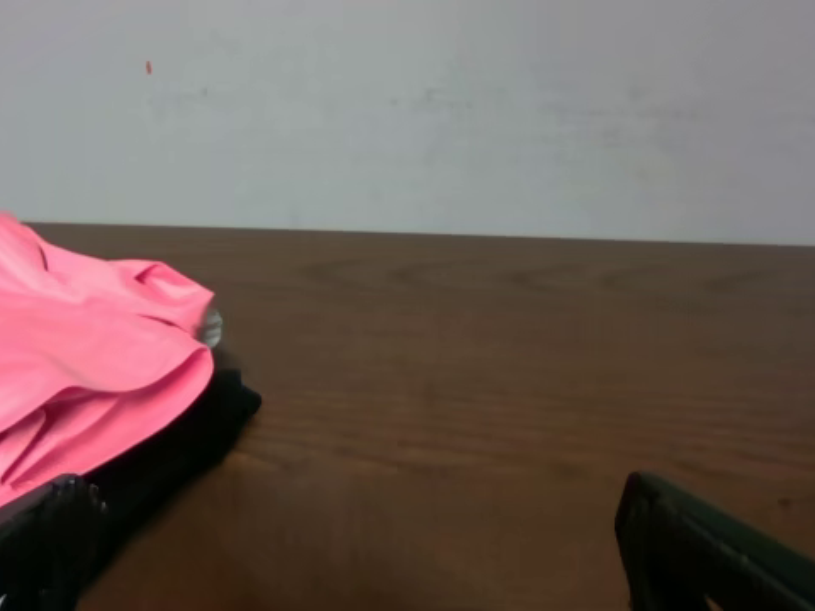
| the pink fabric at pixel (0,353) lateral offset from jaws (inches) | left 5.6 |
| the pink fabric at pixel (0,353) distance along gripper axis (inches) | 4.8 |
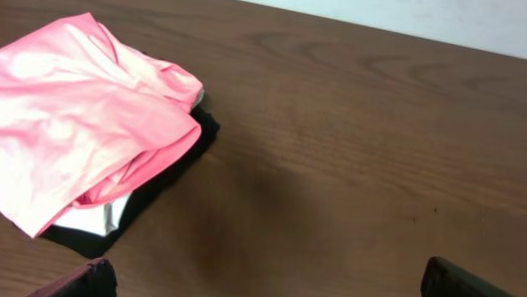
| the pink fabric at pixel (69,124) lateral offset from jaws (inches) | left 7.0 |
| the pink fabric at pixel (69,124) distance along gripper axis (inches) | 8.2 |
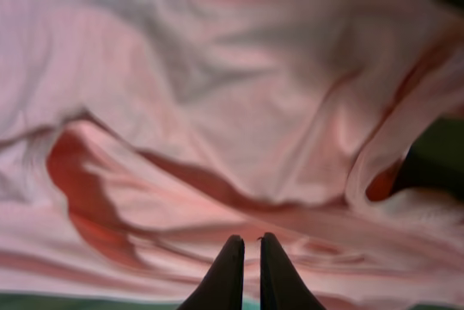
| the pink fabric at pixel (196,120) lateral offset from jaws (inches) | left 1.5 |
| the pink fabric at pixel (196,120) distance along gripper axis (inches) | 4.2 |
